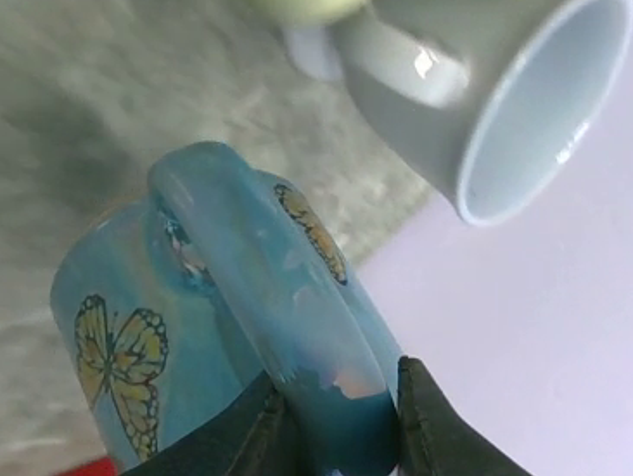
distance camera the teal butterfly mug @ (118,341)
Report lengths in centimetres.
16.9 cm
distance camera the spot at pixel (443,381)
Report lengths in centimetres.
41.6 cm
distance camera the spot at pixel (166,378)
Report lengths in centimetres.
15.7 cm
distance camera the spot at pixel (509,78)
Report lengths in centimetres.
18.0 cm
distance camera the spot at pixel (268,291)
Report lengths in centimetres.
12.5 cm
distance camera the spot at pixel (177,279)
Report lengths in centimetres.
16.3 cm
